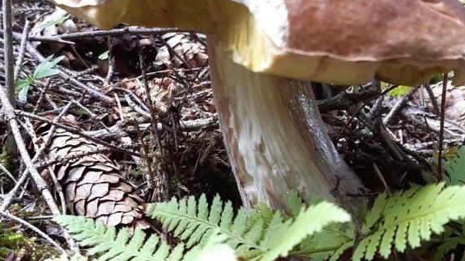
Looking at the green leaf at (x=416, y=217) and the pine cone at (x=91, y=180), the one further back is the pine cone.
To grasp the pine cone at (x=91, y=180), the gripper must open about 3 cm.
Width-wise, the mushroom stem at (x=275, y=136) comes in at 5 cm.
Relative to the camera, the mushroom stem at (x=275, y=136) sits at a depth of 33 cm.
